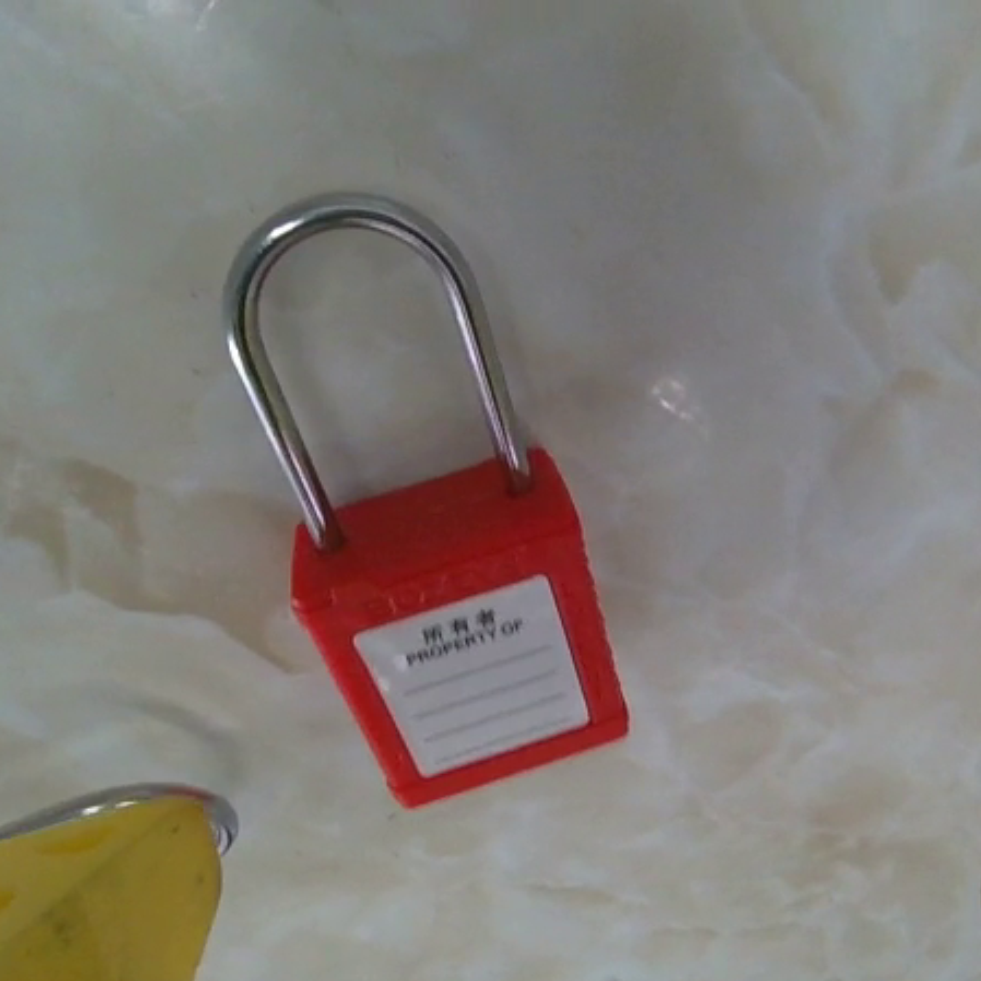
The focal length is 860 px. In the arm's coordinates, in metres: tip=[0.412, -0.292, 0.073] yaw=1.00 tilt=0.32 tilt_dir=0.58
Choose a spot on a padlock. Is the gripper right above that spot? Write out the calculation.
Padlock: pixel (442, 595)
Going straight down, the gripper lands at: (526, 646)
Gap right in the image ≈ -0.011 m
Gap up in the image ≈ 0.011 m
Image right, in the arm's axes = (cos(yaw), sin(yaw)) = (cos(1.00), sin(1.00)) = (0.540, 0.841)
Image up, in the arm's axes = (-sin(yaw), cos(yaw)) = (-0.841, 0.540)
Move = gap right * image right + gap up * image up = -0.011 * (0.540, 0.841) + 0.011 * (-0.841, 0.540) = (-0.015, -0.003) m
Target = tip + move = (0.412, -0.292) + (-0.015, -0.003) = (0.397, -0.295) m
Distance to move = sqrt((-0.015)^2 + (-0.003)^2) = 0.015 m
Lined up (within 0.02 m)? 0.015 < 0.02, so yes
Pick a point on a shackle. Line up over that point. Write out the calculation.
Shackle: pixel (326, 213)
Going straight down, the gripper lands at: (526, 646)
Gap right in the image ≈ -0.018 m
Gap up in the image ≈ 0.055 m
Image right, in the arm's axes = (cos(yaw), sin(yaw)) = (cos(1.00), sin(1.00)) = (0.540, 0.841)
Image up, in the arm's axes = (-sin(yaw), cos(yaw)) = (-0.841, 0.540)
Move = gap right * image right + gap up * image up = -0.018 * (0.540, 0.841) + 0.055 * (-0.841, 0.540) = (-0.056, 0.015) m
Target = tip + move = (0.412, -0.292) + (-0.056, 0.015) = (0.356, -0.277) m
Distance to move = sqrt((-0.056)^2 + 0.015^2) = 0.058 m
Lined up already (within 0.02 m)? 0.058 >= 0.02, so no
